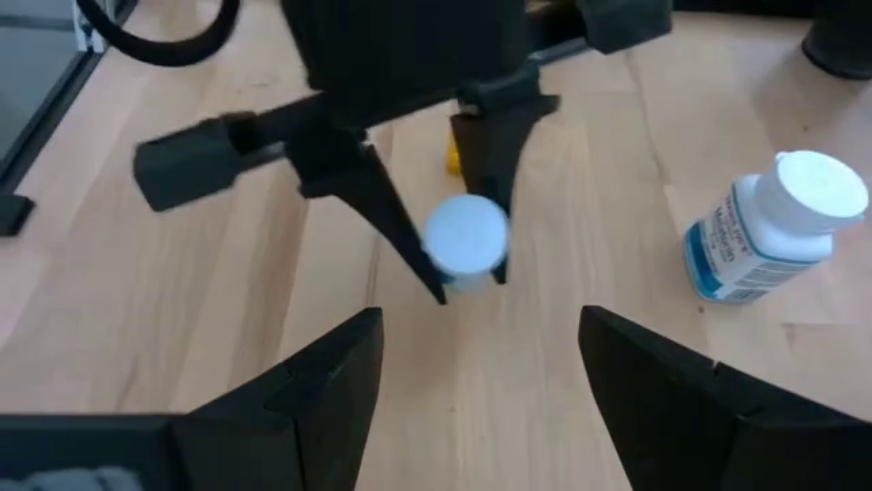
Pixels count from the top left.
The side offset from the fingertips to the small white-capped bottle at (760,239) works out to 14.6 cm right.
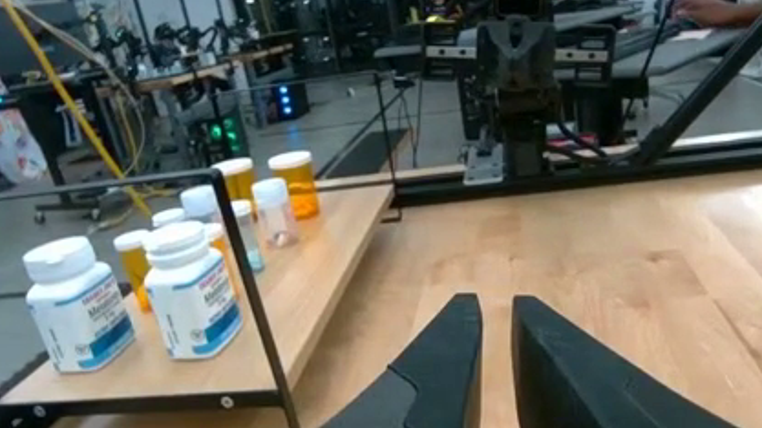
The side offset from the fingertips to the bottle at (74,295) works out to 24.5 cm left.
